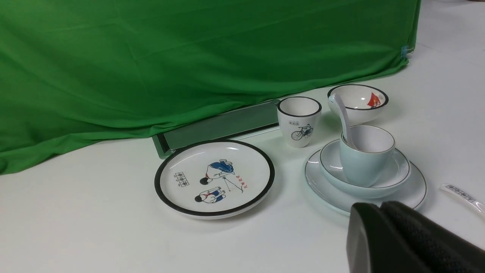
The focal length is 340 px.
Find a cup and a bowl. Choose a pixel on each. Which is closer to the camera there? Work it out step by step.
Cup: pixel (298, 108), depth ~ 62.4 cm
Bowl: pixel (364, 99), depth ~ 70.0 cm
Depths: 62.4 < 70.0
Answer: cup
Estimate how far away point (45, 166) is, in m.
0.61
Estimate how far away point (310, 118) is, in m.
0.57
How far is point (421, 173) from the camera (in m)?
0.54
